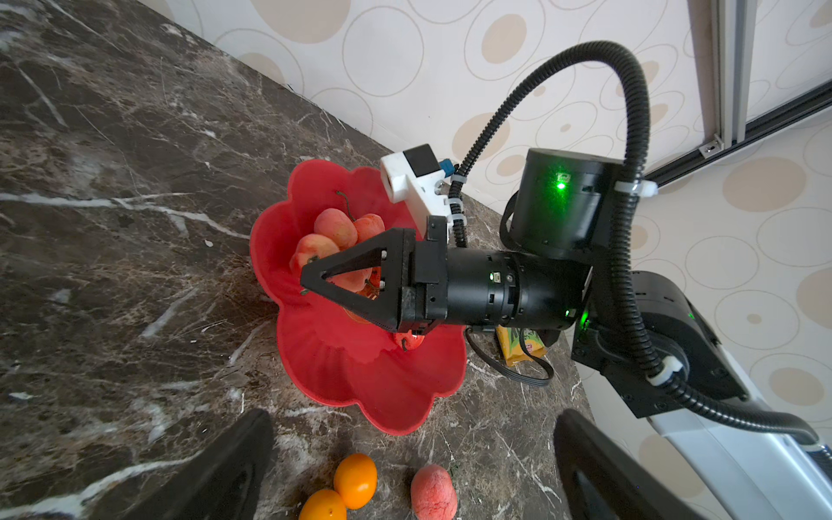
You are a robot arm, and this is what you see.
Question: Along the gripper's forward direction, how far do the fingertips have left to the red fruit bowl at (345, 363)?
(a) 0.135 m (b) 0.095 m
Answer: (a) 0.135 m

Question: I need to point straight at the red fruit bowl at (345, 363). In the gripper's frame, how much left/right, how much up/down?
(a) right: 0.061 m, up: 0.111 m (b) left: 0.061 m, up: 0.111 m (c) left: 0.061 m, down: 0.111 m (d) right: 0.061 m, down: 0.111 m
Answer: (c) left: 0.061 m, down: 0.111 m

